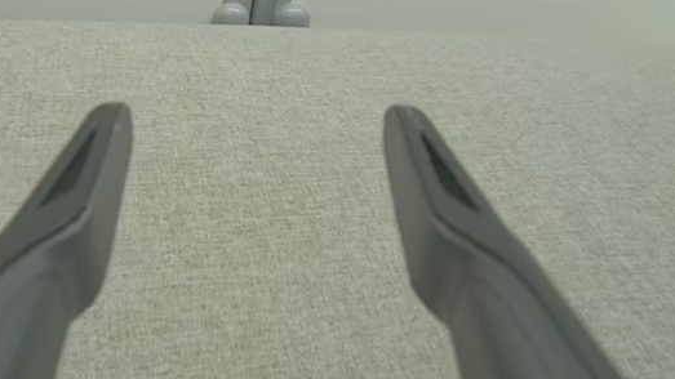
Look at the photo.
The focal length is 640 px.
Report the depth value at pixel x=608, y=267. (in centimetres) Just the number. 24.5
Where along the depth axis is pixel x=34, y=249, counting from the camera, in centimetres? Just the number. 7.1
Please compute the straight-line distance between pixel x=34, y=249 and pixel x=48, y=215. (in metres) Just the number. 0.005
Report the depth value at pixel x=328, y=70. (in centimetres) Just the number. 31.4
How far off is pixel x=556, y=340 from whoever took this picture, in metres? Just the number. 0.071
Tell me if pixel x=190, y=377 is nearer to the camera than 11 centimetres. No
